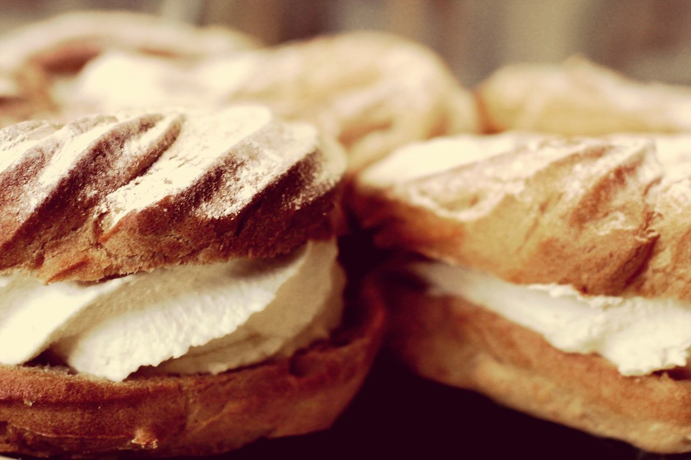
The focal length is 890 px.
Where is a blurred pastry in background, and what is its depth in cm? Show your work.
Pixel: (298, 87)
Edges: (56, 90), (471, 97)
Size in pixels = √((471 − 56)² + (97 − 90)²) = 415 px
Physical size ≈ 9.0 cm
Depth = focal length × physical size ÷ size in pixels = 890 × 9.0 ÷ 415 = 19.3 cm
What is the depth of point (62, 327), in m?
0.11
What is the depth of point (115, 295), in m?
0.11
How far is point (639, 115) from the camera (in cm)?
18.5
